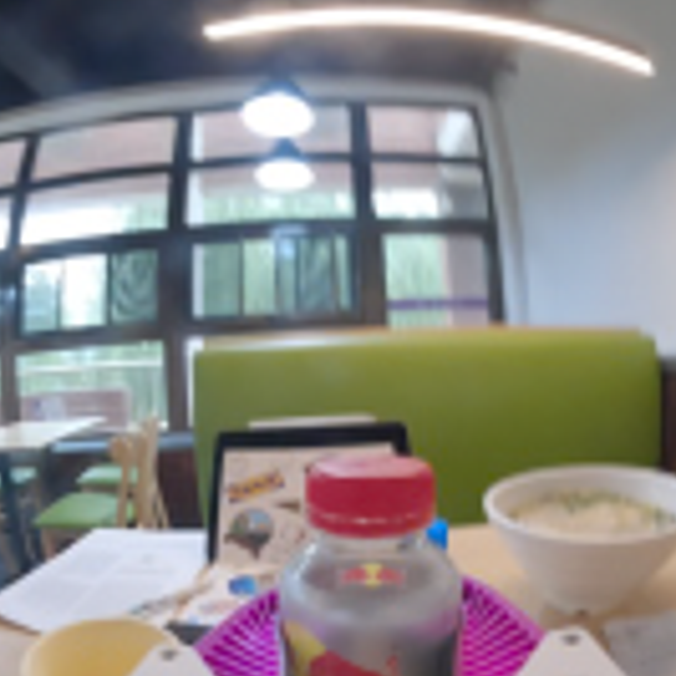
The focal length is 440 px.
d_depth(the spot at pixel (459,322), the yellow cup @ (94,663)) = 10 feet
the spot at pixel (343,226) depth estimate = 10 feet
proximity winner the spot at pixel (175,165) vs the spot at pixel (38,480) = the spot at pixel (38,480)
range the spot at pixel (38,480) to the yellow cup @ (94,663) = 10 feet
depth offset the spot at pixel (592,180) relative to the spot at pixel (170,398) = -3 feet
